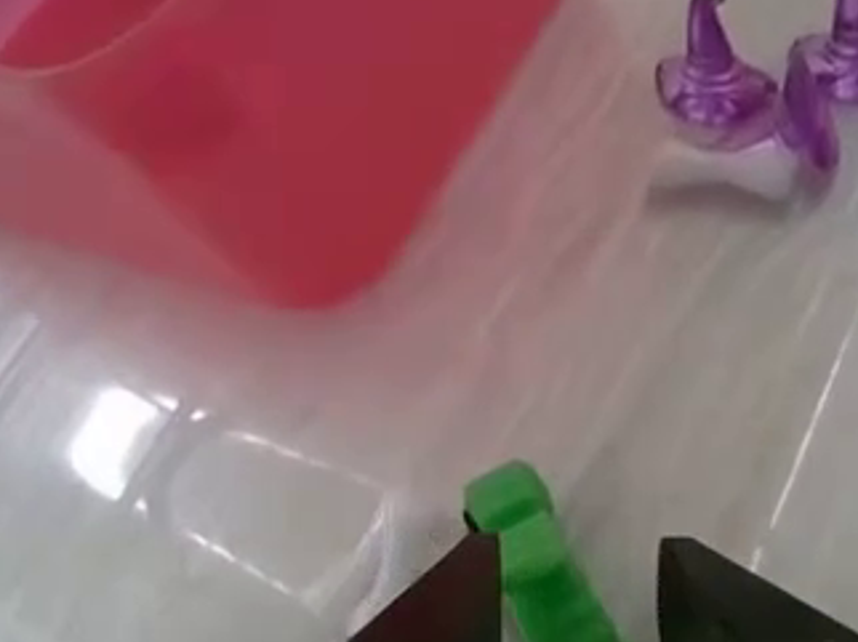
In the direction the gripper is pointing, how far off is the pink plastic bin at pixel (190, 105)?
About 0.9 inches.

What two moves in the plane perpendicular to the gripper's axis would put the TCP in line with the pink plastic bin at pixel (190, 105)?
2.0 inches to the left and 2.2 inches up.

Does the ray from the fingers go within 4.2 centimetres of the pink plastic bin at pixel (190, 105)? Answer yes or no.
No.

